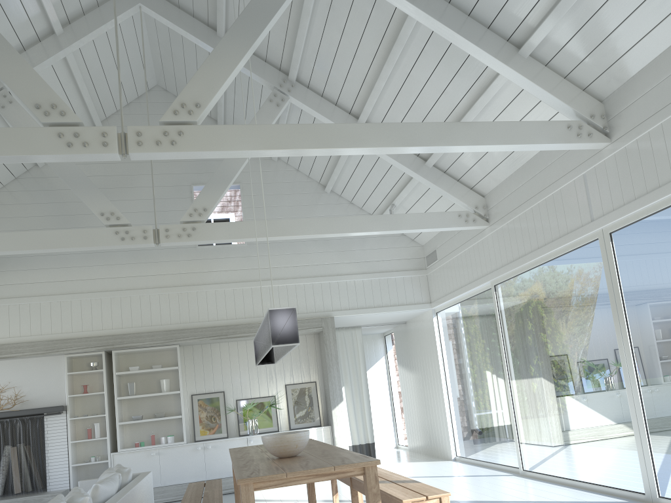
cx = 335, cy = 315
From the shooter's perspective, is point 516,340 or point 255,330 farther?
point 255,330

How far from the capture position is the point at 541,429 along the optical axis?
6.50m

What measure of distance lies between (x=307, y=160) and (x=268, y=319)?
5.21 meters

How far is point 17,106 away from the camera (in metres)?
6.33

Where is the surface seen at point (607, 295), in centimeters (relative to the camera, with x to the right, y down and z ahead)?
(247, -17, 525)

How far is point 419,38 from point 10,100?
443cm

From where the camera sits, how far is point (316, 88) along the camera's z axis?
7024 mm

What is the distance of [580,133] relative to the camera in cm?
491

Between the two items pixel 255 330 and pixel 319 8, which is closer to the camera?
pixel 319 8

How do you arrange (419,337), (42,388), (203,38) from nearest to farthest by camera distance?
(203,38) < (42,388) < (419,337)

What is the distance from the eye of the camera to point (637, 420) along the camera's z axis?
497cm

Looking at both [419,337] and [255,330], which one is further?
[419,337]

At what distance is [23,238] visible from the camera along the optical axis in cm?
613

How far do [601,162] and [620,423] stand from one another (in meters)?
2.35

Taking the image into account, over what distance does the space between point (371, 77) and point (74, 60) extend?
371cm

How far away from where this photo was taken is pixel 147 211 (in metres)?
8.71

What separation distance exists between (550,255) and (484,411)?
2.76 metres

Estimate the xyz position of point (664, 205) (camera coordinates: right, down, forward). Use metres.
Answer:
(2.56, -0.85, 4.49)

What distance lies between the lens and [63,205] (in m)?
8.49

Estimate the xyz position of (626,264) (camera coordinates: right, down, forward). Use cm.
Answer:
(250, -43, 498)

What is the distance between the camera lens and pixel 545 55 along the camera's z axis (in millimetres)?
4929

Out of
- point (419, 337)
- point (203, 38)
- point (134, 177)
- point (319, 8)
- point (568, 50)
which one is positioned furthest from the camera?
point (419, 337)

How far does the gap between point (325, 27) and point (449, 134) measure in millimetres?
2225
